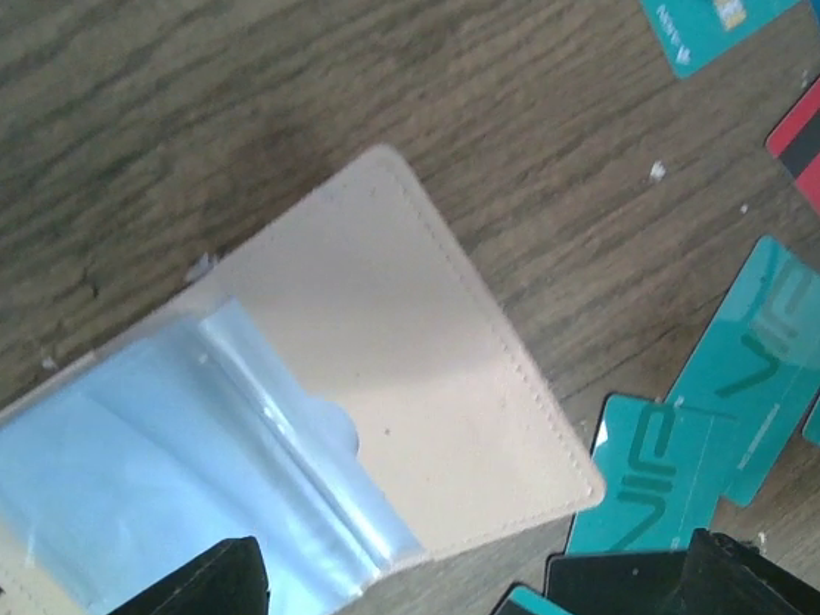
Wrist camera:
Q1. If the teal card located at [769, 347] is nudged a bit to the right in the camera view, does the horizontal gap between it and the black card located at [624, 593] shrink?
A1. No.

Q2. Would the black card located at [624, 593] appear on the left or right if this photo were shown mirrored?
A2. Left.

